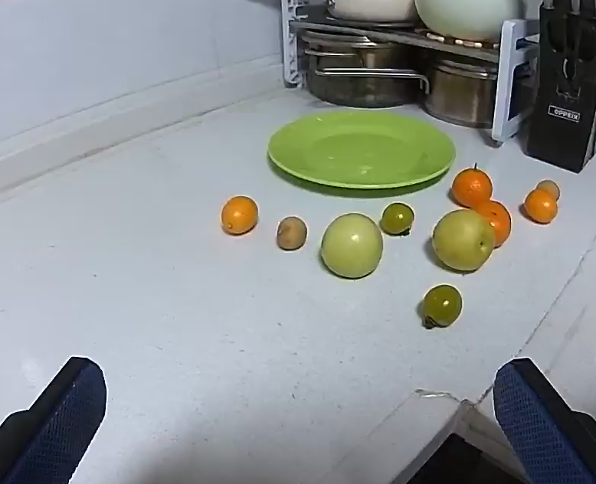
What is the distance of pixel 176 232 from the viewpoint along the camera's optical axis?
1.448 ft

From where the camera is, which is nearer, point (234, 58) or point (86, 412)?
point (86, 412)

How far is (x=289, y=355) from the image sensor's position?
0.311 m

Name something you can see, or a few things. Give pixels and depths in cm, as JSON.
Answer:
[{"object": "green plate", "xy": [361, 151], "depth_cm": 56.8}, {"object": "black knife block", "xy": [568, 114], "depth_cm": 50.0}]

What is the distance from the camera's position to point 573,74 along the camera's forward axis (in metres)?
0.471

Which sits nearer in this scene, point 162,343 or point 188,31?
point 162,343

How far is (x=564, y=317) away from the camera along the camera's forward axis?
32.0 centimetres

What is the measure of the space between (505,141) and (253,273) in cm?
42.4

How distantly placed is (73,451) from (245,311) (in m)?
0.263

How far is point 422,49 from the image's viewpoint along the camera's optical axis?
0.675 metres

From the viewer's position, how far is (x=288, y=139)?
1.906 feet

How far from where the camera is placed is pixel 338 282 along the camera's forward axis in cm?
37.2

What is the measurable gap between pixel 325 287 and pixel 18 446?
1.012 ft

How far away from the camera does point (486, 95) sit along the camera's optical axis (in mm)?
612

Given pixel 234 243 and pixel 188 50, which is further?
pixel 188 50

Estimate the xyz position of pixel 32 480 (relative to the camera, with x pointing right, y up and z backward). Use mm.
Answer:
(-49, -44, -68)

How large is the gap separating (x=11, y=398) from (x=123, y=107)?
474 mm

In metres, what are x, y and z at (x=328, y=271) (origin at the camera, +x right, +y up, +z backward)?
(0.025, -0.024, -0.385)
